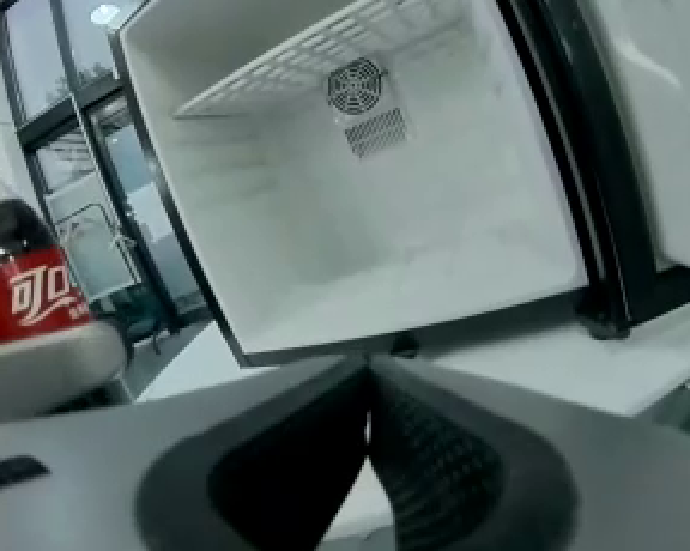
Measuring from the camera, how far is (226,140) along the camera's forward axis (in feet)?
1.546

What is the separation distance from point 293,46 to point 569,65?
267 millimetres

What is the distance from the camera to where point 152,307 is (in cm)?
390.7

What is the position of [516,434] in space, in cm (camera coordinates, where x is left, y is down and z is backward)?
(-3.3, 3.4, -6.9)

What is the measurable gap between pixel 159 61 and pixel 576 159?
18.28 inches

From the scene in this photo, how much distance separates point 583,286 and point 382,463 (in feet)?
0.835

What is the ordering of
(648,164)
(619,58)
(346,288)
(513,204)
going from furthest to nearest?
(346,288), (513,204), (648,164), (619,58)

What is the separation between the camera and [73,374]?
5.01 inches

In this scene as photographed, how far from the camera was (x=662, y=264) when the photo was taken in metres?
0.201

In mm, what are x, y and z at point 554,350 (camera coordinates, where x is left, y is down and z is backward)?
(-184, 75, -300)

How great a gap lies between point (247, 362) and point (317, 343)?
111mm

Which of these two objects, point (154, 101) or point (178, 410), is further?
point (154, 101)

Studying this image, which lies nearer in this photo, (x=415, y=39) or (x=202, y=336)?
(x=415, y=39)

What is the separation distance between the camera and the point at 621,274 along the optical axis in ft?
0.708

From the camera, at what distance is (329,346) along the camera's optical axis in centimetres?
40.6

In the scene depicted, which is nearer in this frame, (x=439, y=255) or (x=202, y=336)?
(x=439, y=255)

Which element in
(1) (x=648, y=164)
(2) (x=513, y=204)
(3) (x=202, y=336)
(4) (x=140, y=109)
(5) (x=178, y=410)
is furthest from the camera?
(3) (x=202, y=336)

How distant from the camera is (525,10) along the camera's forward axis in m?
0.167

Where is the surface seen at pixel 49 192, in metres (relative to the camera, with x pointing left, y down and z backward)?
(3.435, -0.760, -3.561)

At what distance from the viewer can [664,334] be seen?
0.780ft

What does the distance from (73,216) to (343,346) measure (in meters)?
4.457

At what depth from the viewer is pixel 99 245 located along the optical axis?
3683 millimetres

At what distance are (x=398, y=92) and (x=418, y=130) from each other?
60 millimetres
